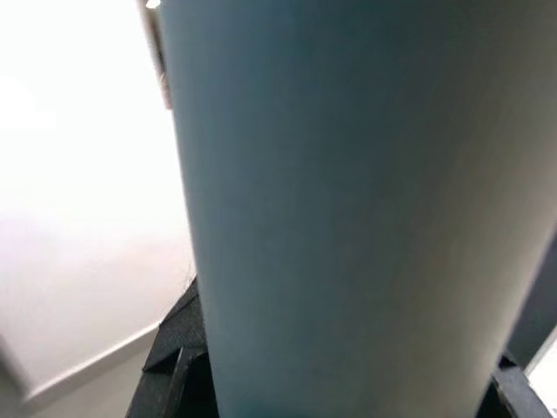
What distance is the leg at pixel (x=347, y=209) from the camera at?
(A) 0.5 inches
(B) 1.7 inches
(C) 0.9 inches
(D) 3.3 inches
B

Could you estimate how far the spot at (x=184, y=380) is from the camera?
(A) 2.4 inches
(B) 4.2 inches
A

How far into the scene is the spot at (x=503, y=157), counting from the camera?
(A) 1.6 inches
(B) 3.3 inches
A

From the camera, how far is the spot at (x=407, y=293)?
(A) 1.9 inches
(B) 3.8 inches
A

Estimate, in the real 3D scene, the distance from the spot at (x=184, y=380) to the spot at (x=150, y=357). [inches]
0.4 inches.

